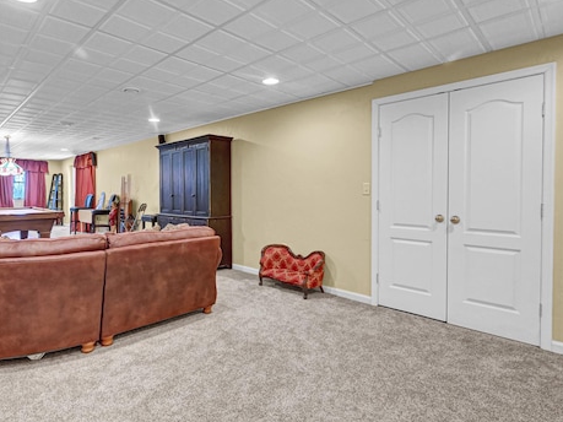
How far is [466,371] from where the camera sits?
2.57 metres

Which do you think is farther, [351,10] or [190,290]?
[190,290]

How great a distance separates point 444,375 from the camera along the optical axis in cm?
248

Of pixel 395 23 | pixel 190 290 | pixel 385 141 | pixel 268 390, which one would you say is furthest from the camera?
pixel 385 141

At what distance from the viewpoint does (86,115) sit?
5.31 m

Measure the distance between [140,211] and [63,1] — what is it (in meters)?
5.75

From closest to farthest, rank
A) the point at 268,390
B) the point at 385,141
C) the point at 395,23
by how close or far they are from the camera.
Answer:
the point at 268,390
the point at 395,23
the point at 385,141

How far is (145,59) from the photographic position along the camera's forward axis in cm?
317

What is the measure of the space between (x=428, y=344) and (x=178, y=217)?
14.2ft

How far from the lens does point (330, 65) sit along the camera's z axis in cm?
350

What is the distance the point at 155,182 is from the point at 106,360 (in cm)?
545

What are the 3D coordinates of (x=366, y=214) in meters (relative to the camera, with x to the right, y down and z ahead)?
(0.95, 0.04, 4.13)

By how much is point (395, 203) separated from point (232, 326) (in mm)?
2155

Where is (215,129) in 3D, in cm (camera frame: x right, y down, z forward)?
(-118, -141, 598)

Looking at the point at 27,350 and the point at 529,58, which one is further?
the point at 529,58

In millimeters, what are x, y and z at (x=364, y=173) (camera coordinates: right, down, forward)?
(934, -426, 4124)

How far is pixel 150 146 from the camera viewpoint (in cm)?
746

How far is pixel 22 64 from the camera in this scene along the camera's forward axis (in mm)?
3132

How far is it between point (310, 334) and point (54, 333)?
2051mm

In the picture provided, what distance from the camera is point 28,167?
11.0 metres

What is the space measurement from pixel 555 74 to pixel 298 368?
3033 millimetres

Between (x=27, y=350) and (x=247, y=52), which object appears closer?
(x=27, y=350)

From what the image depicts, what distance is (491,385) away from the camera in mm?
2385
